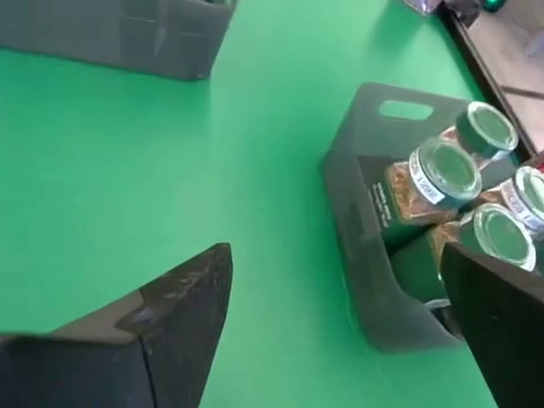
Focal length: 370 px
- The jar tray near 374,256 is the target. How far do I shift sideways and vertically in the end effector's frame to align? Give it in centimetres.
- Right 4.1 cm and down 6.6 cm.
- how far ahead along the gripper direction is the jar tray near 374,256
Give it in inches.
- 5.0 in.
